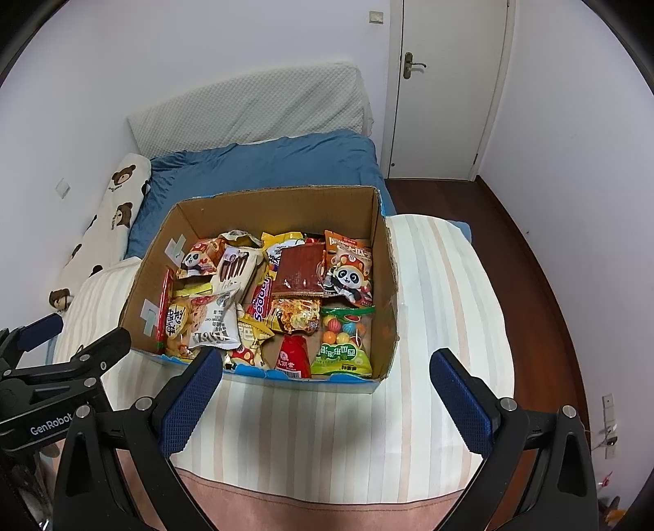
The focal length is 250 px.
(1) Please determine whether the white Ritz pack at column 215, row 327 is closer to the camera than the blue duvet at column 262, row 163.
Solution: Yep
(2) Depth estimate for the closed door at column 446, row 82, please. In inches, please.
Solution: Depth: 44.5 in.
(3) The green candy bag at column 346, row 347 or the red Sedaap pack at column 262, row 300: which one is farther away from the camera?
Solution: The red Sedaap pack is further.
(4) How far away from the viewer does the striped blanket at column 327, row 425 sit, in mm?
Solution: Maybe 269 mm.
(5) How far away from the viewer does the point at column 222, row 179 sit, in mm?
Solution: Estimated at 1141 mm.
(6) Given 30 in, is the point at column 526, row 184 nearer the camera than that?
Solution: Nope
